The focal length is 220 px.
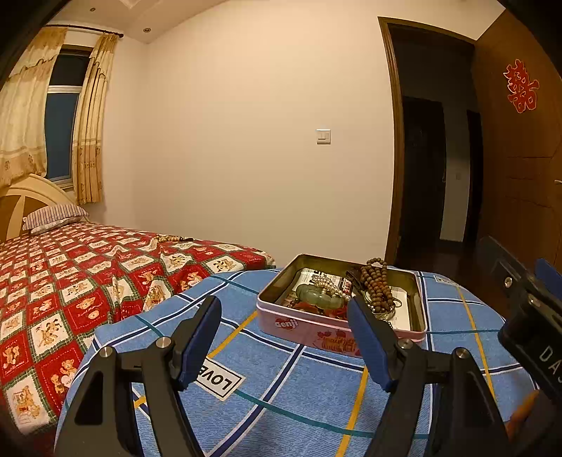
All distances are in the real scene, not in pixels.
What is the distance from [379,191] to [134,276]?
1296mm

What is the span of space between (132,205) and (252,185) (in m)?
1.498

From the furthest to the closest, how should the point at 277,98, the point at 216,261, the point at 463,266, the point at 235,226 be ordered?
the point at 463,266 > the point at 235,226 > the point at 277,98 > the point at 216,261

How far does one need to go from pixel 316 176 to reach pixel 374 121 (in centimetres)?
53.3

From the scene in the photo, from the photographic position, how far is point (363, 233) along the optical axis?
132.1 centimetres

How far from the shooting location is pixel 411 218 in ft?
8.533

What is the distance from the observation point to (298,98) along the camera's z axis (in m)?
1.192

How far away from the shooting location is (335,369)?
0.195 m

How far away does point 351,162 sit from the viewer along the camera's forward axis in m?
1.220

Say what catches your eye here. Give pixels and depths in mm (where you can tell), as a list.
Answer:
- open pink tin (309, 330): 225 mm
- red bear-print cover (70, 292)
- green jade bangle (318, 295)
- blue plaid cloth (281, 394): 166 mm

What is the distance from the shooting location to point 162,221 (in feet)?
6.021

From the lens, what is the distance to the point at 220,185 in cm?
153.8

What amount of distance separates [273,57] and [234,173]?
3.080ft

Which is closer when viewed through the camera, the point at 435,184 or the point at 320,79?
the point at 320,79

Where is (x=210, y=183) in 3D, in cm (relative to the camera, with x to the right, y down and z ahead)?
(-55.4, -45.3, 155.7)

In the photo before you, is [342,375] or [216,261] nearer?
[342,375]

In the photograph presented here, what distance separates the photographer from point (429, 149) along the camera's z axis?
88.62 inches

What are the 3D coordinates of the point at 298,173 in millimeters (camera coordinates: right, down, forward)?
(97, -442, 1342)
